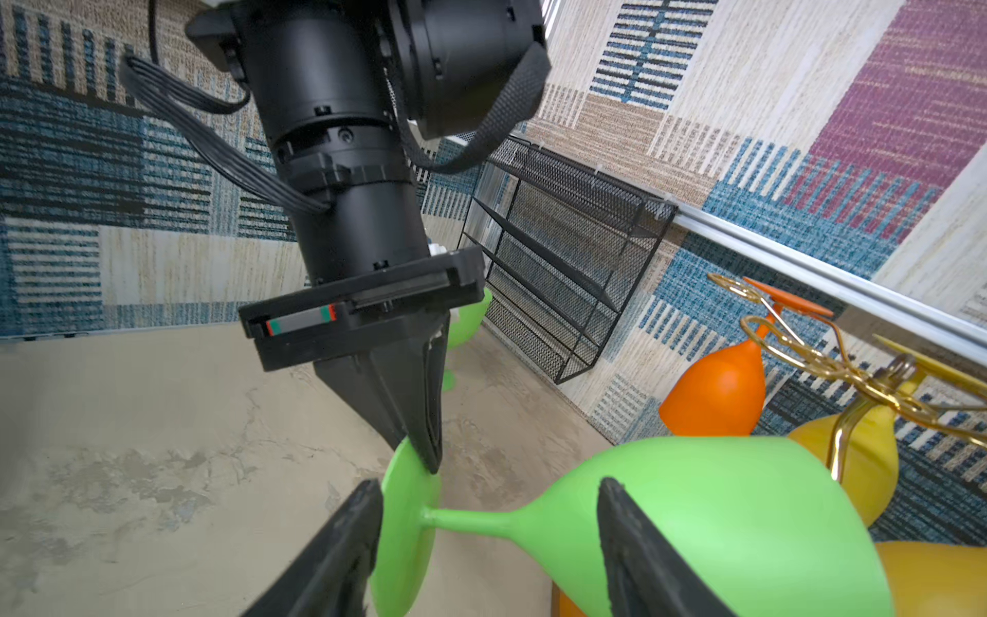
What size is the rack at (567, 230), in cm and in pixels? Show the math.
Actual span ≈ 36.9 cm
Opposite edges: (502, 334), (590, 168)
Span in the image = sqrt((590 - 502)^2 + (334 - 168)^2) = 188 px
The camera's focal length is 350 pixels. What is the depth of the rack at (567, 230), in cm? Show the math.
Distance = focal length * actual span / span in the image = 350 * 36.9 / 188 = 68.7 cm
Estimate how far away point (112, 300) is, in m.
0.480
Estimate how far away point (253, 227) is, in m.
0.550
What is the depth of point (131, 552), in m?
0.274
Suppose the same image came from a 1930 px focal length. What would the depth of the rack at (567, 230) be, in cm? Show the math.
Distance = focal length * actual span / span in the image = 1930 * 36.9 / 188 = 378.8 cm
